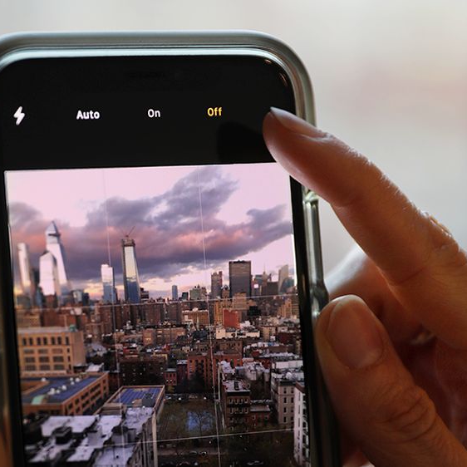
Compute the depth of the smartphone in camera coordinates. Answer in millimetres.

The camera is 184 mm from the smartphone.

